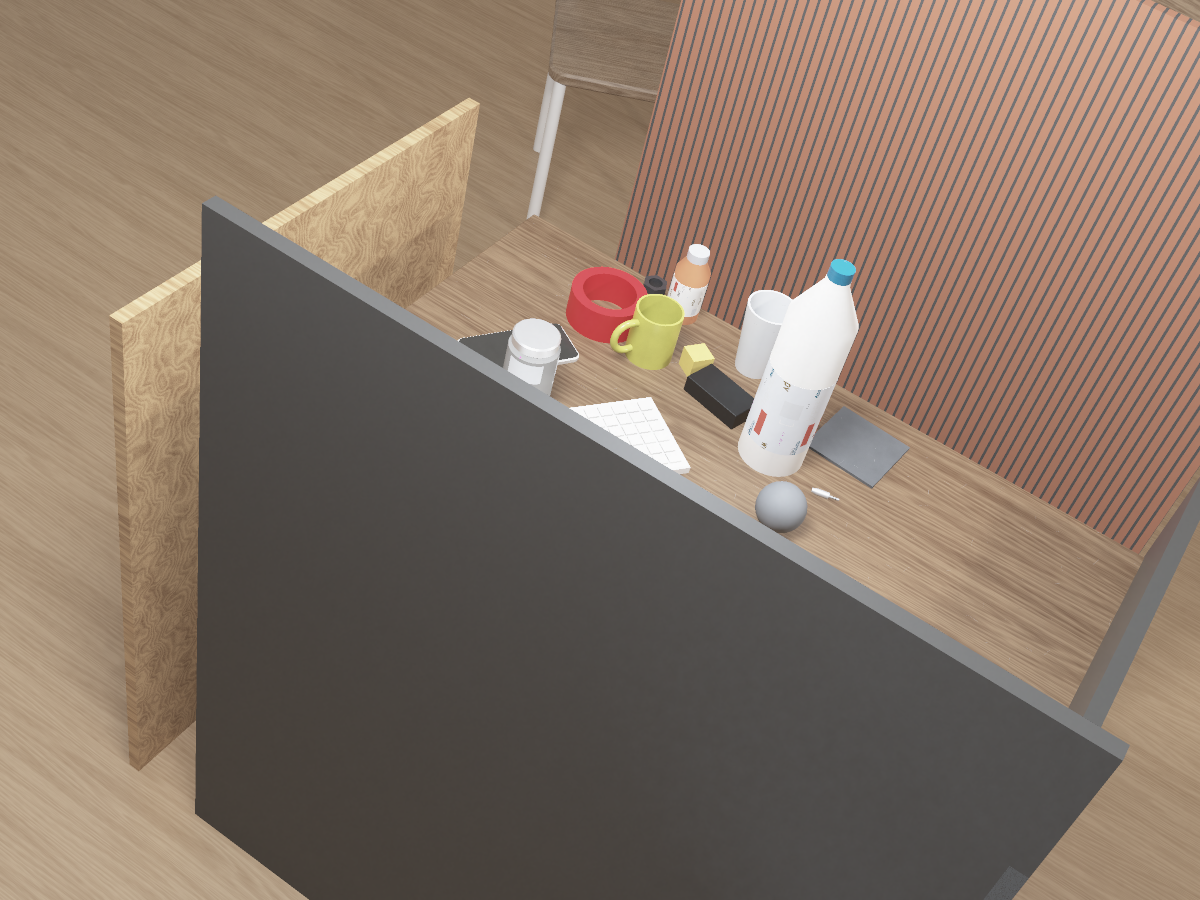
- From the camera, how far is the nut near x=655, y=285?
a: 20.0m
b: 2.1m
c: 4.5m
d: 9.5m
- b
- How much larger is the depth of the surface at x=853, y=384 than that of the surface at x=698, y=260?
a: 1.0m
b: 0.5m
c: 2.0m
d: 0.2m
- b
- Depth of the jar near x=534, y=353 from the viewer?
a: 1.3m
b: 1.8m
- b
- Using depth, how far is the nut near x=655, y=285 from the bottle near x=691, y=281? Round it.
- 0.1m.
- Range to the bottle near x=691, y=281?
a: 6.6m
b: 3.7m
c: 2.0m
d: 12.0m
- c
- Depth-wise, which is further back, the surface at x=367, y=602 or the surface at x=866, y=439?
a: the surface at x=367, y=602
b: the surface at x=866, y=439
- b
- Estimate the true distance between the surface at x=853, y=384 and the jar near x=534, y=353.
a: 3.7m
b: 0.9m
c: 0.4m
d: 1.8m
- b
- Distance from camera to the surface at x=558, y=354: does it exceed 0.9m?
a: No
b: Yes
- b
